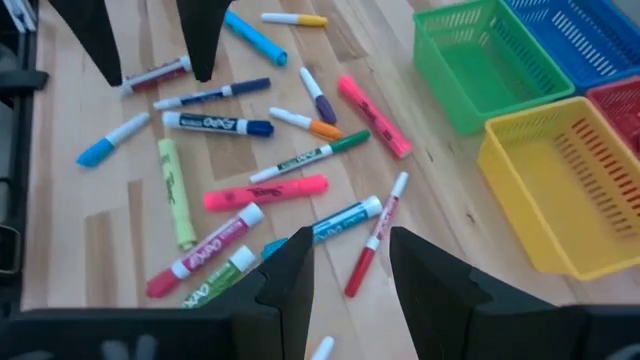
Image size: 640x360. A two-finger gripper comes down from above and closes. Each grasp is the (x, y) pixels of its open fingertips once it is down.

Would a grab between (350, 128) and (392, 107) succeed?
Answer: Yes

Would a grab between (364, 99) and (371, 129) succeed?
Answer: No

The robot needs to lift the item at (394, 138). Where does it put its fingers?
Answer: [[359, 124], [383, 110]]

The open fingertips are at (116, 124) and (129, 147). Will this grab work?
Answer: Yes

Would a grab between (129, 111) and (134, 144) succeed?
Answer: No

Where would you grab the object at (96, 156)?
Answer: [[108, 132], [126, 148]]

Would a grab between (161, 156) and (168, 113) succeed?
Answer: No

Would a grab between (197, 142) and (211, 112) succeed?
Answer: Yes

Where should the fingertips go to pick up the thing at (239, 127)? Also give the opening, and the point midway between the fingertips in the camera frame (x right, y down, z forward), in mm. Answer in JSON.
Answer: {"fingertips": [[214, 142], [223, 114]], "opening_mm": 37, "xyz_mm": [-113, -59, 361]}

